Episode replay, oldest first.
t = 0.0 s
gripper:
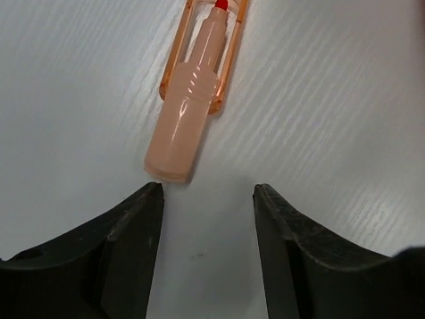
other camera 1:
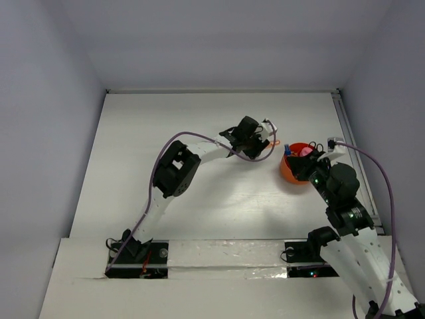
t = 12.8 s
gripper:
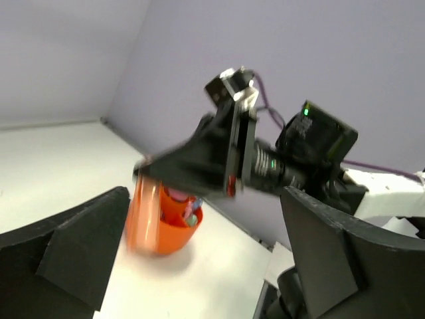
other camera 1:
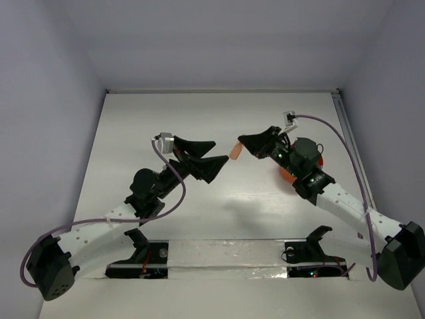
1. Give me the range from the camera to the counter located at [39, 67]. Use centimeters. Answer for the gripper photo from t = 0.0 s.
14.4 centimetres
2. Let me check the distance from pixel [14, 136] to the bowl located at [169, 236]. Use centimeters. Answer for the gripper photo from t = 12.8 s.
44.6 centimetres
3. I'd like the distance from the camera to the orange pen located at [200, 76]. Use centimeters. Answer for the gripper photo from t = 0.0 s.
13.1 centimetres
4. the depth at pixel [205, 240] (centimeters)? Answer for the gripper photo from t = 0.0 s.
14.8 centimetres
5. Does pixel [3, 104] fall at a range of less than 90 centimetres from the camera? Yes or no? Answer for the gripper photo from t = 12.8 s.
Yes
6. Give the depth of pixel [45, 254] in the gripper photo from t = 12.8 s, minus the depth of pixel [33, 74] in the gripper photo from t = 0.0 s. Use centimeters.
-6.7 centimetres
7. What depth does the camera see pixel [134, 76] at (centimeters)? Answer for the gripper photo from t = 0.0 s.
14.3 centimetres
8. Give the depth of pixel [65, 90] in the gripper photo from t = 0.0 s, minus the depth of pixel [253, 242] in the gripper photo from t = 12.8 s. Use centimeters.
-60.2 centimetres
